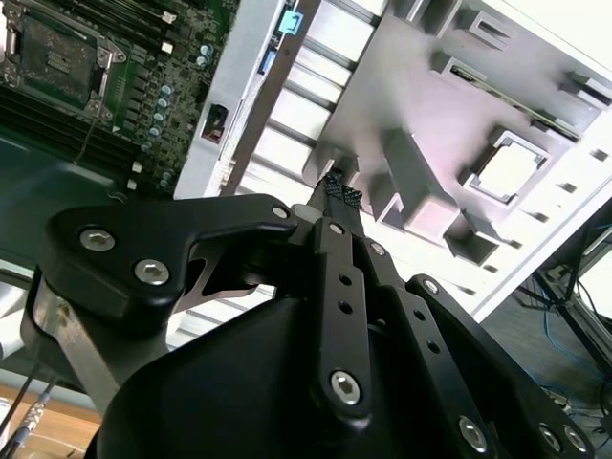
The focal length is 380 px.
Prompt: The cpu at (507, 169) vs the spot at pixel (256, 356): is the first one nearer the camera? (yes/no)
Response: No

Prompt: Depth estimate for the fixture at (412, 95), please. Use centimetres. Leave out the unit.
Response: 34.0

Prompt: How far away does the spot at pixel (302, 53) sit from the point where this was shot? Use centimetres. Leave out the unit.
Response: 33.0

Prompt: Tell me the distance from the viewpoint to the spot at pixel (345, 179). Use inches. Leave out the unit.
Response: 13.9

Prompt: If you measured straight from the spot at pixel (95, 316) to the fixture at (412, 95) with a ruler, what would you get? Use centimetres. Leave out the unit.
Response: 33.1

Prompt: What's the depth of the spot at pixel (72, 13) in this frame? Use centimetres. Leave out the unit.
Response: 30.1

